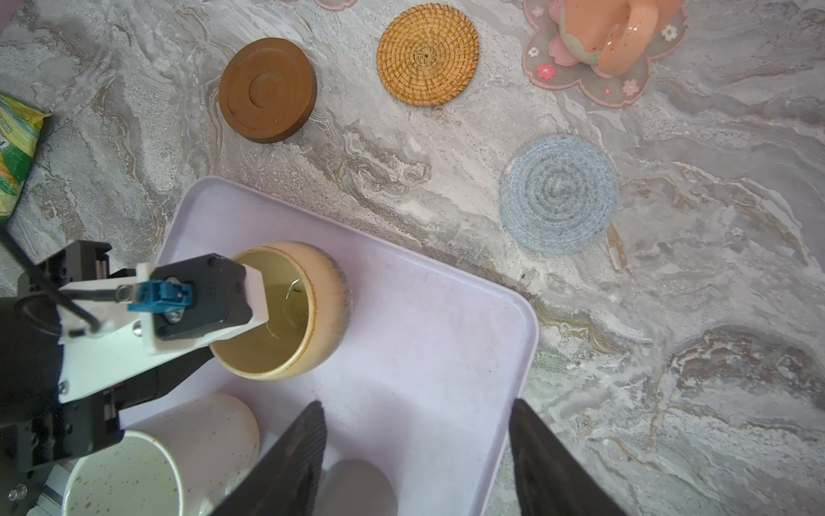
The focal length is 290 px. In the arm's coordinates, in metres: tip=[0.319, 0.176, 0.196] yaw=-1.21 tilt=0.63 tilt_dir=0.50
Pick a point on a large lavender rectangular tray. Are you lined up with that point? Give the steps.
Large lavender rectangular tray: at (424, 340)
Where the gripper would land if lowered vertically: (433, 344)
Error right in the picture ≈ -0.008 m
Error up in the picture ≈ 0.003 m
Picture right, in the arm's axes = (cos(yaw), sin(yaw)) = (cos(-1.21), sin(-1.21)) = (0.353, -0.936)
Picture up, in the arm's axes = (-sin(yaw), cos(yaw)) = (0.936, 0.353)
Move = error right × picture right + error up × picture up = -0.008 × (0.353, -0.936) + 0.003 × (0.936, 0.353) = (0.000, 0.009) m
Target = tip + move = (0.319, 0.176) + (0.000, 0.009) = (0.319, 0.185) m
Distance to move = √(0.000² + 0.009²) = 0.009 m
Lined up (within 0.02 m)? 0.009 < 0.02, so yes
